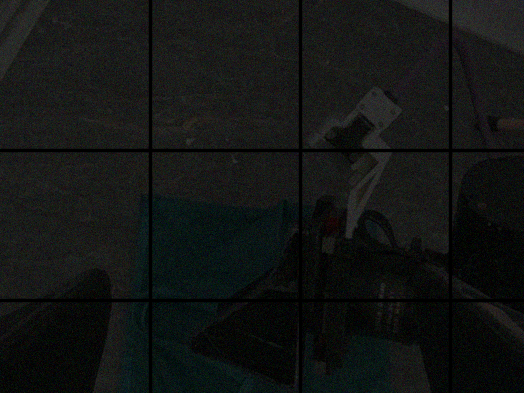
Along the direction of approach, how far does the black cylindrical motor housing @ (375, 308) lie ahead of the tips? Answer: It's 7.1 centimetres.
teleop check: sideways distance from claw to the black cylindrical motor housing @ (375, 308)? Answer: That's 6.6 centimetres to the right.
